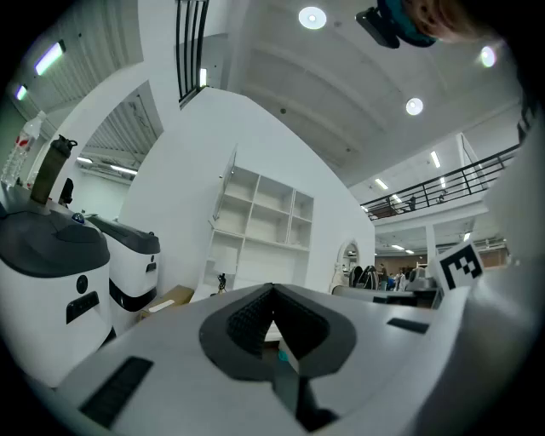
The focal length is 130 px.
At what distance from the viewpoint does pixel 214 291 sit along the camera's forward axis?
2.978ft

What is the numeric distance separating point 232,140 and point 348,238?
2.38 m

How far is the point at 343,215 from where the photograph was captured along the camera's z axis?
6.875 ft

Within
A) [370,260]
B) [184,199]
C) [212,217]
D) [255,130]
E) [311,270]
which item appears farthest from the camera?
[370,260]

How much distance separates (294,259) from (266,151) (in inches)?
61.48

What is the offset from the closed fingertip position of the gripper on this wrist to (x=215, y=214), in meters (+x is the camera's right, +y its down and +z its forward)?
(-0.448, -0.086, 0.831)

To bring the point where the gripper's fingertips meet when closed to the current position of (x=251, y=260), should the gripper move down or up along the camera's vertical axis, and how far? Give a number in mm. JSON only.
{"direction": "down", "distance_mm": 401}

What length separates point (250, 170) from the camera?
127.2cm

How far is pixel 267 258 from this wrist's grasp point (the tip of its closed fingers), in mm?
1371

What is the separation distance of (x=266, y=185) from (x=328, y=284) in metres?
1.62

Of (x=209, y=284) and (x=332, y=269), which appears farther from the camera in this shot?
(x=332, y=269)

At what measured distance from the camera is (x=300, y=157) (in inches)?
78.96

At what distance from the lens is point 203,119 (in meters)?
1.51

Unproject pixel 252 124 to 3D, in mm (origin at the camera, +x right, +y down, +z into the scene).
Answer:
(-333, -1524, 1803)

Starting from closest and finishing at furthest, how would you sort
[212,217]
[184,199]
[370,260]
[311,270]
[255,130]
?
[212,217] → [184,199] → [311,270] → [255,130] → [370,260]

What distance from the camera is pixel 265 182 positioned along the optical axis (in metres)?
1.41

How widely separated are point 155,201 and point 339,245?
8.329 feet

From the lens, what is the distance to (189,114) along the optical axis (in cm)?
145.0

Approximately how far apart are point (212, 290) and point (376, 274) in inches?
77.22

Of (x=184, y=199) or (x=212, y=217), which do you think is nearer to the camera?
(x=212, y=217)

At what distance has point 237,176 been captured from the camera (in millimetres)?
1383

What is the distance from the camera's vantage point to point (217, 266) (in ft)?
2.63

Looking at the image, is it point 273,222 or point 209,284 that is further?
point 273,222

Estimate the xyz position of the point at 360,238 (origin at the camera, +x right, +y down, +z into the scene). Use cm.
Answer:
(167.4, 39.2, 216.7)

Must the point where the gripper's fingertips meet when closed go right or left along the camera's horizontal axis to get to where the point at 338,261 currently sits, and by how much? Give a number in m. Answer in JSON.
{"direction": "right", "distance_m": 0.998}

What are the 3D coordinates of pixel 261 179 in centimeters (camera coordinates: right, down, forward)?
(-12.3, -43.1, 137.2)

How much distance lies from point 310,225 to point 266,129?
172.0 centimetres
